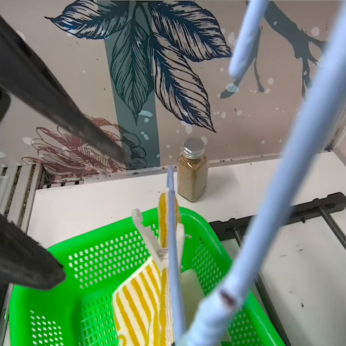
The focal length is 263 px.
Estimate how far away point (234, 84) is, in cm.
56.7
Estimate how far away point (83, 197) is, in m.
0.546
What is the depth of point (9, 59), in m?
0.082
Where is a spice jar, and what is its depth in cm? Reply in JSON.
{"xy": [191, 169], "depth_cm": 48.7}
